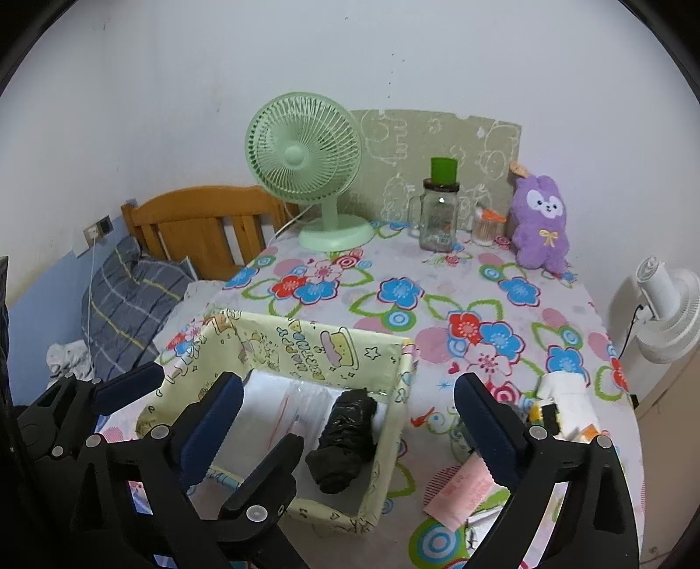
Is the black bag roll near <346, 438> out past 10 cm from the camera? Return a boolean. true
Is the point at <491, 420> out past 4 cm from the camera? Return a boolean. true
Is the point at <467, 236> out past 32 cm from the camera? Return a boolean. true
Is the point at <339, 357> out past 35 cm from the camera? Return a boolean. false
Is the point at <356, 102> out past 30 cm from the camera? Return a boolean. true
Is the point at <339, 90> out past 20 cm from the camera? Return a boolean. true
